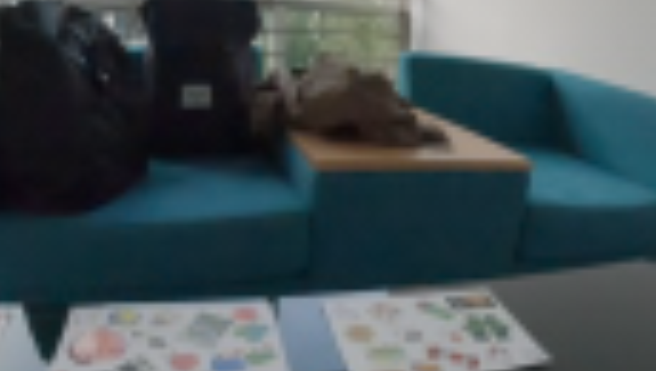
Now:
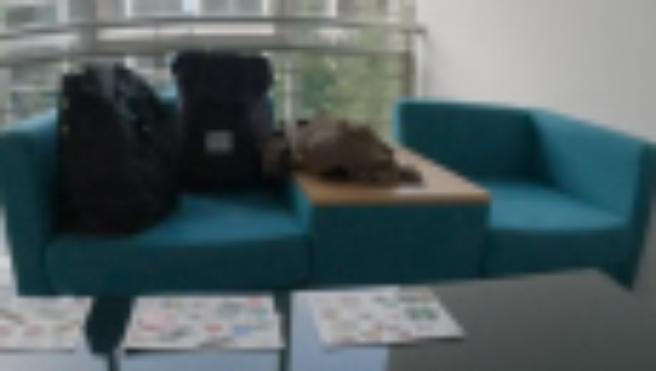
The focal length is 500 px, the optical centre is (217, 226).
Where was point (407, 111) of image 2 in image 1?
[417, 66]
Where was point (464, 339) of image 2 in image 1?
[551, 364]
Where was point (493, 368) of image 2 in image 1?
out of view
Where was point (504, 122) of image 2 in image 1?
[525, 83]
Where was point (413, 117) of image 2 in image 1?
[423, 73]
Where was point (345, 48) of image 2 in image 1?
[335, 5]
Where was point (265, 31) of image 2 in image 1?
out of view
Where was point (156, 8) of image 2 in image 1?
out of view
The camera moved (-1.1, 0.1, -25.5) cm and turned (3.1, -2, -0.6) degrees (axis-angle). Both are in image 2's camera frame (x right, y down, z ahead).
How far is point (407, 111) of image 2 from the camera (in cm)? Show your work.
Same point in image 1: (417, 66)
Lens distortion: too large to triangulate
Depth by eye ≈ 163.6 cm
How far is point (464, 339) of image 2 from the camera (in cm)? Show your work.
Same point in image 1: (551, 364)
Lens distortion: too large to triangulate
Depth by eye ≈ 62.2 cm
